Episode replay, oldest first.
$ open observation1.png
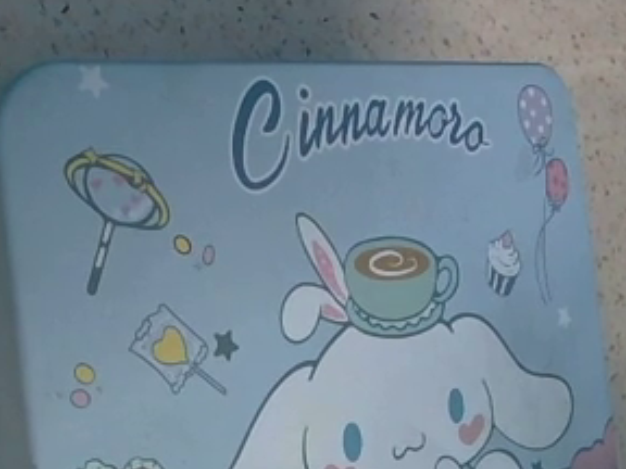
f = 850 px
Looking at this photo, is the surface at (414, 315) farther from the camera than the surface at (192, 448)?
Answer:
yes
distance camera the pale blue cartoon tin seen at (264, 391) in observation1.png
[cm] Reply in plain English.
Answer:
Relative to the camera, the pale blue cartoon tin seen at (264, 391) in observation1.png sits at a depth of 17.2 cm.
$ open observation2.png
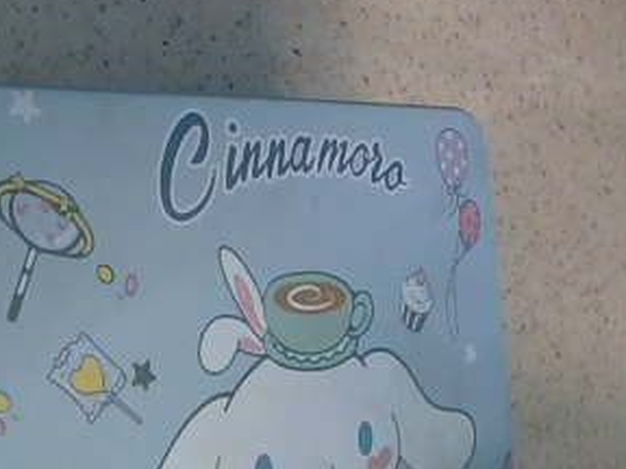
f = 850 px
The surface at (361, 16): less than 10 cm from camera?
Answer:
no
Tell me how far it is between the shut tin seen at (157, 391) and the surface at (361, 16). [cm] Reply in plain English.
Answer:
From the shut tin seen at (157, 391) to the surface at (361, 16) it is 21.8 cm.
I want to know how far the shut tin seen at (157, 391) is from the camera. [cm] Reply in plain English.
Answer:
The distance between the lens and the shut tin seen at (157, 391) is 16.6 cm.
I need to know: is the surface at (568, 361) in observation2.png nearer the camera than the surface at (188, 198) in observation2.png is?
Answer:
no
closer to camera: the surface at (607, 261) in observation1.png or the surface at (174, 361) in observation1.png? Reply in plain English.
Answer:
Measured from the camera, the closer of the surface at (607, 261) in observation1.png and the surface at (174, 361) in observation1.png is the surface at (174, 361) in observation1.png.
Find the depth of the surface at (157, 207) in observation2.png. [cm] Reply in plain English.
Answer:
From the lens, the surface at (157, 207) in observation2.png is about 16.8 cm away.
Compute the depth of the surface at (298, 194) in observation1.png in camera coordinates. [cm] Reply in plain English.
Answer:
The surface at (298, 194) in observation1.png has a depth from the camera of 18.1 cm.
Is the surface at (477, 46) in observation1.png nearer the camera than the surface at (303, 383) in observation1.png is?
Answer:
no
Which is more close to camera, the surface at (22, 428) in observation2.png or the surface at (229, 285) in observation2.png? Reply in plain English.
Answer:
The nearer to the camera, of the surface at (22, 428) in observation2.png and the surface at (229, 285) in observation2.png, is the surface at (22, 428) in observation2.png.
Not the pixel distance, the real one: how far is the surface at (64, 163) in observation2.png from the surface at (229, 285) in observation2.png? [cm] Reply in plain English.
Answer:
The surface at (64, 163) in observation2.png and the surface at (229, 285) in observation2.png are 4.7 cm apart.
